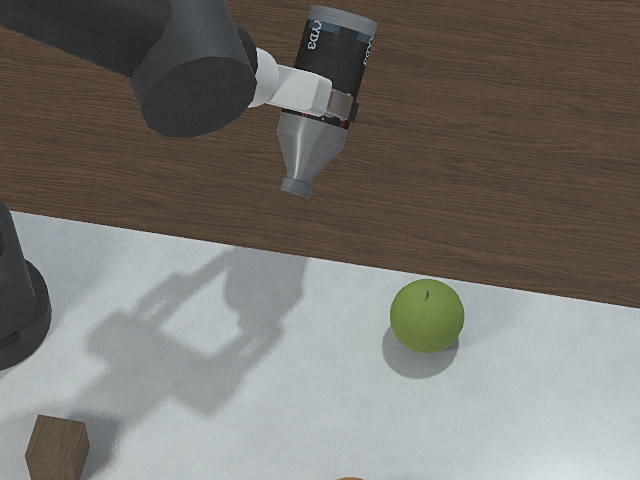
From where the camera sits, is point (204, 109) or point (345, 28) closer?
point (204, 109)

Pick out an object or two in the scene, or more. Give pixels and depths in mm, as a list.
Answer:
- block [57, 449]: 2160 mm

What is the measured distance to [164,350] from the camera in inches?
89.73

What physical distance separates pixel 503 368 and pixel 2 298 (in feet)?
1.659

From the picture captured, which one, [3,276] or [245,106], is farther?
[3,276]

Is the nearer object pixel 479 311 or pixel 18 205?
pixel 479 311

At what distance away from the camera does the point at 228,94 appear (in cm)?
191.5

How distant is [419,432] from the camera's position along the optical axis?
2.215 m

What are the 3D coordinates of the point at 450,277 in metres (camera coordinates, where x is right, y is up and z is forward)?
(0.180, -0.052, 3.091)

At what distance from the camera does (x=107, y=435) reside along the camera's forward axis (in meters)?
2.223

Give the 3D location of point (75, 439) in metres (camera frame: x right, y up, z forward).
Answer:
(-0.237, -0.193, 2.166)

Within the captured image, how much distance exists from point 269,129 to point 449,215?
0.991 feet

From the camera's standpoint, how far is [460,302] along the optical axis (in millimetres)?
2243

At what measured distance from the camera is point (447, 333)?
2.226m

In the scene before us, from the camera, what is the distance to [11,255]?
2.202m

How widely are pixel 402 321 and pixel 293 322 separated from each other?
129mm

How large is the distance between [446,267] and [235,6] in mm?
574

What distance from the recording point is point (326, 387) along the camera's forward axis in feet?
7.376
